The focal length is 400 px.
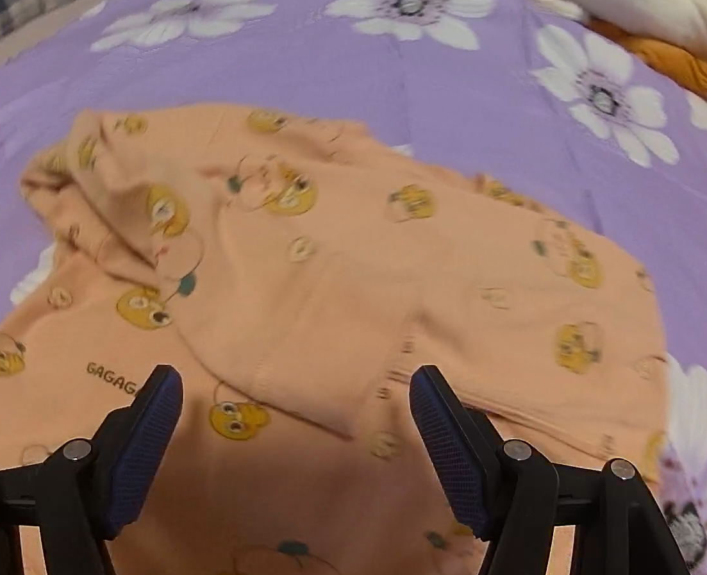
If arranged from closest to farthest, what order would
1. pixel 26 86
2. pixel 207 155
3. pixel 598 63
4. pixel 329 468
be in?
pixel 329 468
pixel 207 155
pixel 26 86
pixel 598 63

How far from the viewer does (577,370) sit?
168mm

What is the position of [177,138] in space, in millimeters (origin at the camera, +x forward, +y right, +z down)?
(241, -119, -104)

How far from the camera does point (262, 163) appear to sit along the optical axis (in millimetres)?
220

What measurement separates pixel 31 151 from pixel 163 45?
21.6 centimetres

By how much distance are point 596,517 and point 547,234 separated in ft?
0.608

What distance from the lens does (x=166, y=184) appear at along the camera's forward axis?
0.173 m

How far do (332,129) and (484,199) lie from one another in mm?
105

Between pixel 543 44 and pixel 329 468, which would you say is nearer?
pixel 329 468

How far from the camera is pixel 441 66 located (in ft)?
1.245

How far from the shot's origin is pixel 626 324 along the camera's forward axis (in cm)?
18.0

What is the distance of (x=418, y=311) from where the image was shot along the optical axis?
0.595ft

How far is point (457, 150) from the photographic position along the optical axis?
0.920ft

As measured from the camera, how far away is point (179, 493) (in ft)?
0.399

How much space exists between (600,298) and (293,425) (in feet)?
0.583

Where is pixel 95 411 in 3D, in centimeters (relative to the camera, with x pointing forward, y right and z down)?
(13.1, -10.3, 5.3)

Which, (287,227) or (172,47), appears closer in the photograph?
(287,227)

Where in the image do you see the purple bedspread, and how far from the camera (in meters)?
(299, 47), 0.366 meters
